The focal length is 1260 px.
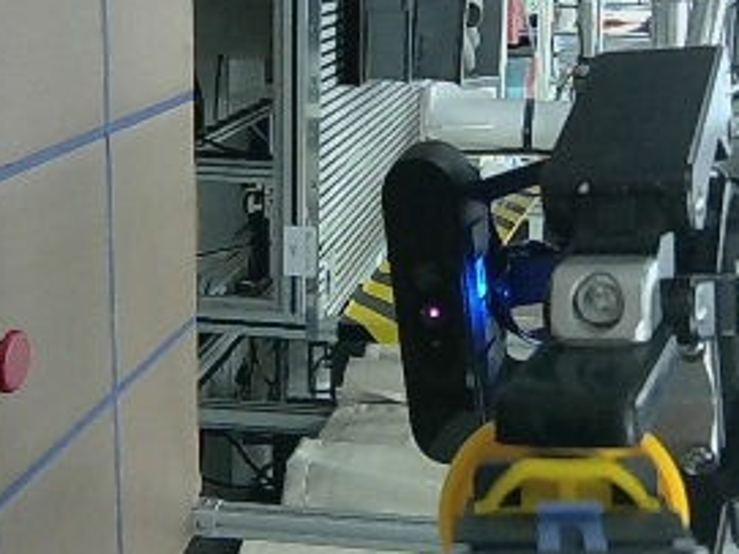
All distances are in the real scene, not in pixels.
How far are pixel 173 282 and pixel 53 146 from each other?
13.06 inches

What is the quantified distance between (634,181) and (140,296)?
102.3cm

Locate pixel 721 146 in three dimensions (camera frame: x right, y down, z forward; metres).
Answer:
(0.070, -0.026, 0.247)

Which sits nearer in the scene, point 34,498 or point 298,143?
point 34,498

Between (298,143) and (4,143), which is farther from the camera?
(298,143)

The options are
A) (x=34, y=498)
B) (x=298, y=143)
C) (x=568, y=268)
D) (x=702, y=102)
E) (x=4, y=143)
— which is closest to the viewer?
(x=568, y=268)

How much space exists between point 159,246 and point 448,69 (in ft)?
3.11

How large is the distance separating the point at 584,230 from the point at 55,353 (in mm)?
868

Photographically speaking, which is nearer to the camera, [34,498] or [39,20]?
[39,20]

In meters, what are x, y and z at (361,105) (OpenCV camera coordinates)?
(-0.015, -0.308, 2.258)

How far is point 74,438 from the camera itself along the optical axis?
42.95 inches

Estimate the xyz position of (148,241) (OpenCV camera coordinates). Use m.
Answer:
(-0.209, -0.035, 1.223)

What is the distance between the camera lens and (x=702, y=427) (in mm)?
252

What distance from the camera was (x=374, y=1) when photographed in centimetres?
206.0

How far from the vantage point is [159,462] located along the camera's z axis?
1315 millimetres

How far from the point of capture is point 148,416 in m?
1.26

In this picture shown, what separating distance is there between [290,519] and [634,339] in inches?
50.13

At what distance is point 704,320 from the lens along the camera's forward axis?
0.22 metres

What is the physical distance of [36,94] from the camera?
96.0cm

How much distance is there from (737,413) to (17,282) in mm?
774

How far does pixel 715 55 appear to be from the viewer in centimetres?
24.5

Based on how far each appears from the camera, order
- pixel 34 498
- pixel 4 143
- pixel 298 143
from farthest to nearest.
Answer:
pixel 298 143 → pixel 34 498 → pixel 4 143

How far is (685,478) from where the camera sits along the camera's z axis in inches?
9.92
